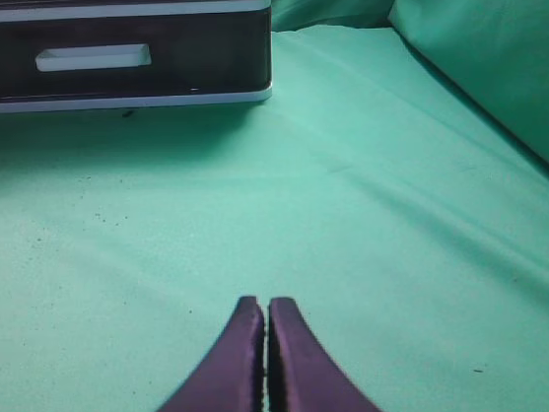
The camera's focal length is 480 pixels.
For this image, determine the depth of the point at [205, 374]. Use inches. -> 3.2 in
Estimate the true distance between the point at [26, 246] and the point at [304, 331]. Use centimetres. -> 30.9 cm
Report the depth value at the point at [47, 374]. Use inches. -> 10.6 in
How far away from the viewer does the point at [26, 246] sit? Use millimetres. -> 346 mm
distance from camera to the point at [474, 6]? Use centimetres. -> 48.7 cm
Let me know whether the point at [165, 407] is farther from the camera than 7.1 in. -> no
